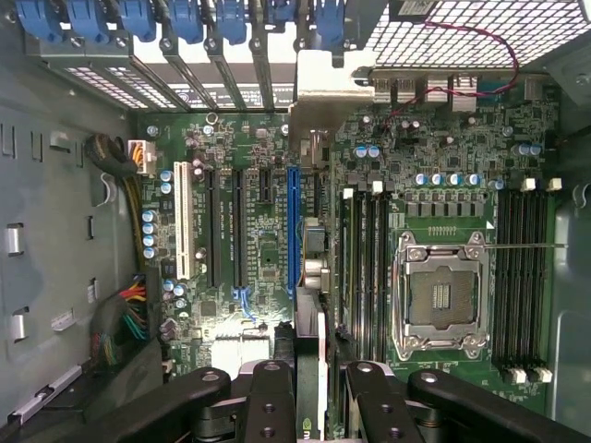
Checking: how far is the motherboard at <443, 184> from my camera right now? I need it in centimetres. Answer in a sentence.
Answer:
The camera sees the motherboard at <443, 184> at a depth of 27.9 cm.
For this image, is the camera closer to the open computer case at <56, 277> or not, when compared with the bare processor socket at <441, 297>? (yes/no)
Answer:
yes
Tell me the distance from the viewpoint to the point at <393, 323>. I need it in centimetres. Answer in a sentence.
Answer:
The point at <393, 323> is at a depth of 28.6 cm.
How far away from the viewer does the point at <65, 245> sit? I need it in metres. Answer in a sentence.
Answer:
Looking through the camera, the point at <65, 245> is about 0.194 m away.
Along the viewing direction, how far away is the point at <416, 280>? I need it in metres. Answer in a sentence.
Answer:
The point at <416, 280> lies at roughly 0.282 m from the camera.
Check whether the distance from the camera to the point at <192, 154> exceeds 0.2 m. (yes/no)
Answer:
yes
